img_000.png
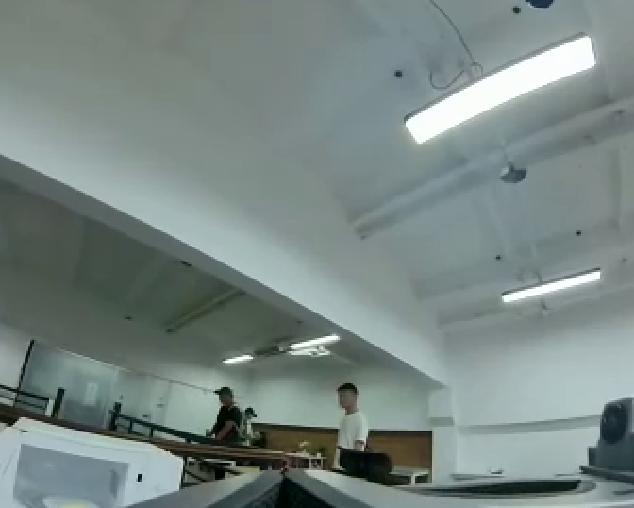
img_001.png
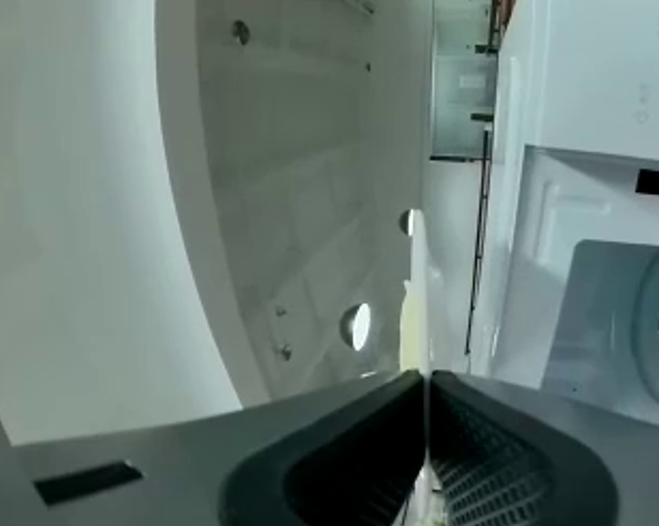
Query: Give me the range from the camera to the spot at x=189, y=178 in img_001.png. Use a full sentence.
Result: The depth of the spot at x=189, y=178 in img_001.png is 1.30 metres.
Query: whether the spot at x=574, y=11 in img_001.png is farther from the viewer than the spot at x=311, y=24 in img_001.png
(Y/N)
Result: N
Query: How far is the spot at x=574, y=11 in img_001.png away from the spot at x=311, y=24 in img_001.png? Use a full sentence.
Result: The distance from the spot at x=574, y=11 in img_001.png to the spot at x=311, y=24 in img_001.png is 4.73 metres.
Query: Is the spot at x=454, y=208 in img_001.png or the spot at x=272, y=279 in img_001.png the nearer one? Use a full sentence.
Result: The spot at x=454, y=208 in img_001.png and the spot at x=272, y=279 in img_001.png differ in depth, and the closer of them is the spot at x=272, y=279 in img_001.png.
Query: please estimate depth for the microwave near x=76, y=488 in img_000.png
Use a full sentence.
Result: Looking through the camera, the microwave near x=76, y=488 in img_000.png is about 0.44 metres away.
